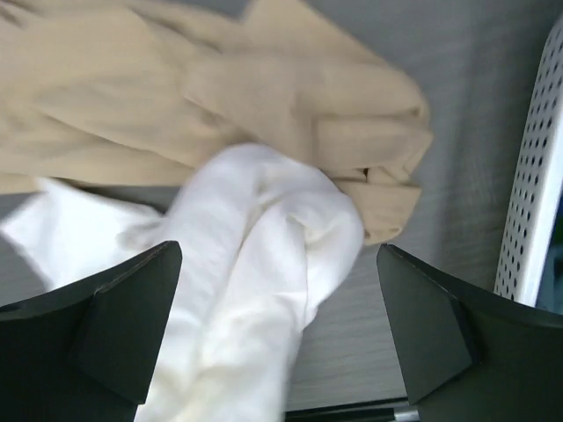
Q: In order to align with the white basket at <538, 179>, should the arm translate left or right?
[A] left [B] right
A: [B]
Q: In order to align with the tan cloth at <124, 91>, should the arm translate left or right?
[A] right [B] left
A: [B]
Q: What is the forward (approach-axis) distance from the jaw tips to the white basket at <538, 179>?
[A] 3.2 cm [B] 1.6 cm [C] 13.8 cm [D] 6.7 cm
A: [D]
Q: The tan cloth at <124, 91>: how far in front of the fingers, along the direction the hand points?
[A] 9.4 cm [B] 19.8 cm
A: [B]
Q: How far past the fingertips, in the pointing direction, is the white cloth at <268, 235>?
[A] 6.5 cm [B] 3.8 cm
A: [A]
